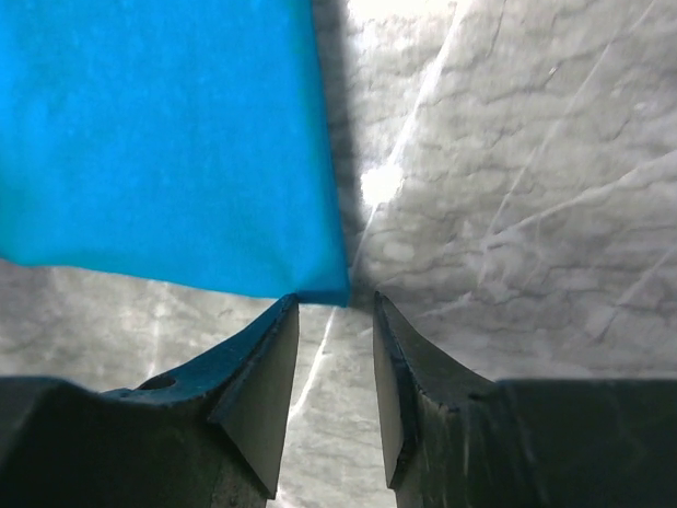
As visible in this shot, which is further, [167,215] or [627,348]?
[167,215]

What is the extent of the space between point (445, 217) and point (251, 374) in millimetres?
73

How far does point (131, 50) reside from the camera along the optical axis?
0.143 metres

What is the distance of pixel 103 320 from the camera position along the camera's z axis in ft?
0.769

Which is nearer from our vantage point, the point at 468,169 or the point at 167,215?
the point at 468,169

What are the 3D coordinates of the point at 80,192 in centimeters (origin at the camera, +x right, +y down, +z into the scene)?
(-11.0, -2.6, 18.5)

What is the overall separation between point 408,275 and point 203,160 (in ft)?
0.261

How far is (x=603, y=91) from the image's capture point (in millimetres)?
98

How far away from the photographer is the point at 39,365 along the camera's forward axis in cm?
29.3

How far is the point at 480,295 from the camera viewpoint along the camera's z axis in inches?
5.21

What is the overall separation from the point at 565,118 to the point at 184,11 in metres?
0.113

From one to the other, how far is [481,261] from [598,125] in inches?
1.85

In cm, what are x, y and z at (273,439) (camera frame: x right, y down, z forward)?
(-1.7, 4.8, 11.2)

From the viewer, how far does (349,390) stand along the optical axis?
17.4cm

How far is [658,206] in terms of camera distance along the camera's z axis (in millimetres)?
102

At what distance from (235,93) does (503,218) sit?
88 mm

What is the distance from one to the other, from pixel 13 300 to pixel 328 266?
239mm

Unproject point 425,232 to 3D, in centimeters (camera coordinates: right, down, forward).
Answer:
(2.7, -0.7, 13.2)

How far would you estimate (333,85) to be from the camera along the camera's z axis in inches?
4.98

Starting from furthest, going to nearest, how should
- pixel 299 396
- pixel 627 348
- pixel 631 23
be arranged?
pixel 299 396
pixel 627 348
pixel 631 23

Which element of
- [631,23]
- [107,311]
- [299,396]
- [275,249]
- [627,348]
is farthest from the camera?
[107,311]

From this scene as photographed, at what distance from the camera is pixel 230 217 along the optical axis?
15.2 centimetres

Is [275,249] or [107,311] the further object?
[107,311]
